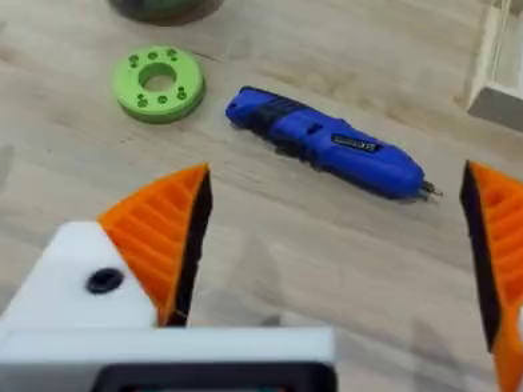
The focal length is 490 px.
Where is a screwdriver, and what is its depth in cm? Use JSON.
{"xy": [327, 148], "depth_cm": 46.4}
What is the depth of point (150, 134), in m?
0.492
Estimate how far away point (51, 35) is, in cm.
53.6
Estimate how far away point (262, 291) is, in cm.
43.0
